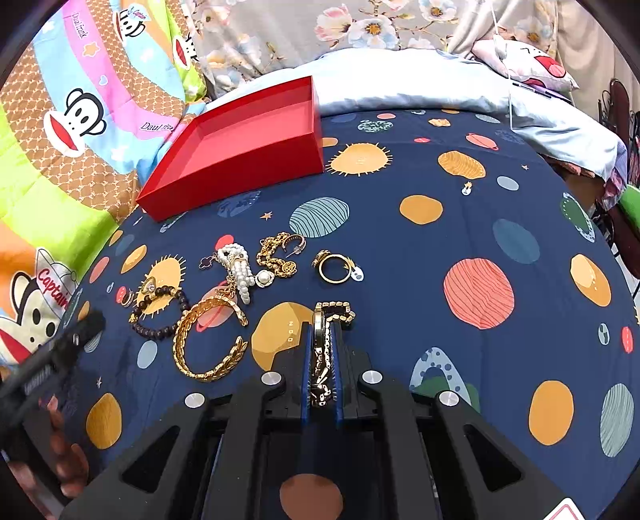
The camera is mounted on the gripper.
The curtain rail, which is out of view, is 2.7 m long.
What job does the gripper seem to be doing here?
It seems to be picking up jewellery, perhaps to put it in the red box.
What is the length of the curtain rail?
2.7 m
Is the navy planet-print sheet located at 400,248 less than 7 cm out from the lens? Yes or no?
no
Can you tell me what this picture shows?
A black gripper reaches over a navy patterned sheet with several pieces of jewellery on it, an open red box behind them and colourful bedding around.
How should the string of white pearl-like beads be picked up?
Grip it gently and lift it slowly so the strands don't snag or break.
